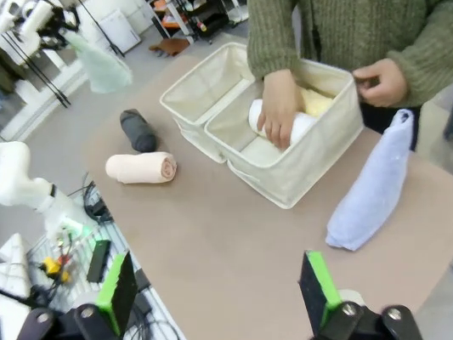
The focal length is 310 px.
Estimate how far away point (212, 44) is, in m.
3.053
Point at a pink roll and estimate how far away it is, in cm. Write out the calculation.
Position in the image: (147, 167)
Opposite edges: (141, 154), (141, 183)
Size in the image = 183 − 154 = 29 px
Physical size ≈ 7.7 cm
Depth = focal length × physical size ÷ size in the image = 310 × 7.7 ÷ 29 = 82.3 cm
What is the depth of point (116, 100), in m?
3.225
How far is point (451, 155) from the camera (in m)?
1.354
